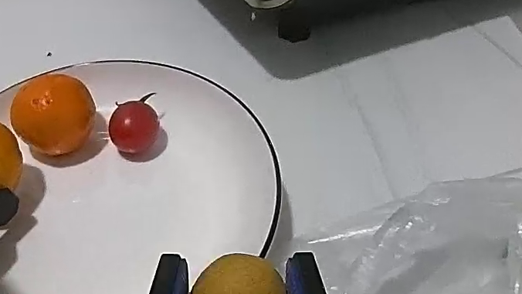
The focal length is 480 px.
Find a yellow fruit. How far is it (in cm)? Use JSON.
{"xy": [239, 290], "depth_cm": 11.1}
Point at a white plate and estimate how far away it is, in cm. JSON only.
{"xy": [33, 293], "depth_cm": 18.5}
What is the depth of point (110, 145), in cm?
24.9
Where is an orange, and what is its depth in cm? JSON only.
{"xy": [50, 108], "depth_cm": 22.1}
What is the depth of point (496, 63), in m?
0.321
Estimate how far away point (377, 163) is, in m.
0.249
